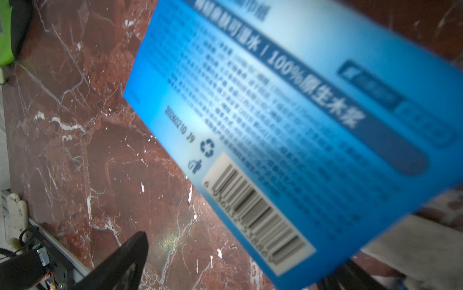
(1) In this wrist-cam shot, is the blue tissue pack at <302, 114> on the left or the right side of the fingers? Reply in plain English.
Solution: With the gripper as reference, the blue tissue pack at <302, 114> sits to the right.
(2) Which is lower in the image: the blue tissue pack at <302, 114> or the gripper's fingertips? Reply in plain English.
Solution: The gripper's fingertips are lower in the image.
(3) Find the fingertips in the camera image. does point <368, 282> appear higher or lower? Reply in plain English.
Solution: In the camera image, point <368, 282> appears lower than the fingertips.
